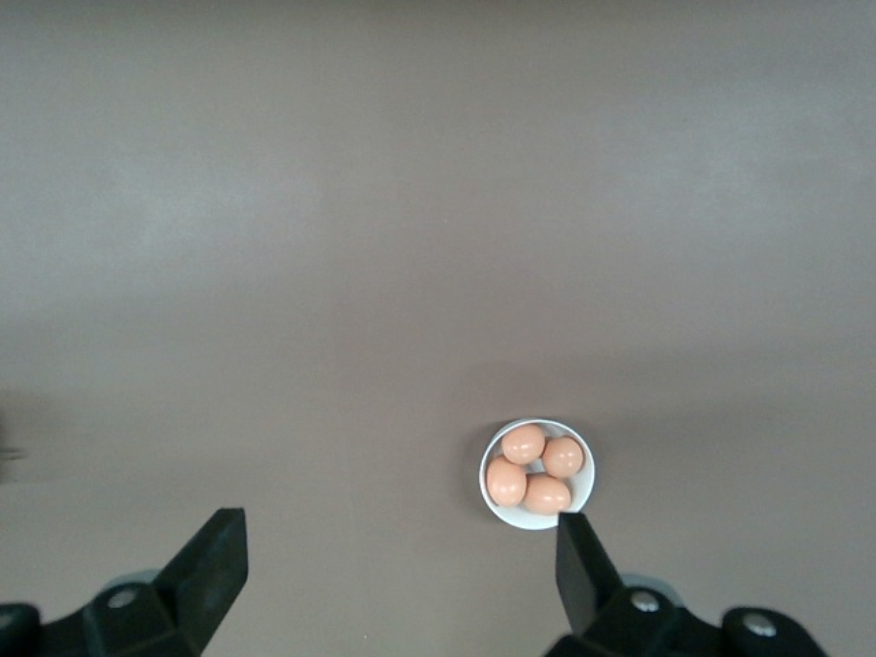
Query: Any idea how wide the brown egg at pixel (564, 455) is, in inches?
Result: roughly 1.6 inches
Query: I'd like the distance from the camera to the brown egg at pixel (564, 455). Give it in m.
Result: roughly 0.543 meters
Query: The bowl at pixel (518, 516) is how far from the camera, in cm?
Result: roughly 55.6 centimeters
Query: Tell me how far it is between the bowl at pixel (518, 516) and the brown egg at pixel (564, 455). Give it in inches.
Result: roughly 3.3 inches
